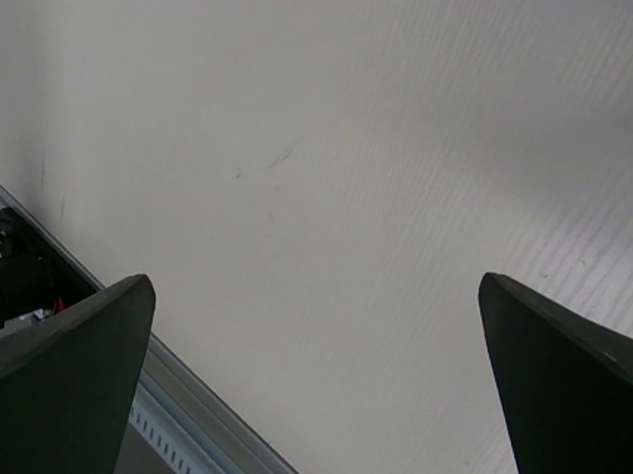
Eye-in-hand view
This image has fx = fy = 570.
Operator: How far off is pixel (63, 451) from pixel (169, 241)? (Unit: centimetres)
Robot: 39 cm
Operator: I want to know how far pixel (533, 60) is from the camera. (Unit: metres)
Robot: 0.27 m
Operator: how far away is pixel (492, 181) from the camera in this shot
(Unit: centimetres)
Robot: 30 cm
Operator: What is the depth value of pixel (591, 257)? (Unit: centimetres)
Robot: 28 cm
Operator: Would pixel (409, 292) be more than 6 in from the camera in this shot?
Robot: yes
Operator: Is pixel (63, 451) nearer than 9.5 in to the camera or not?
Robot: yes
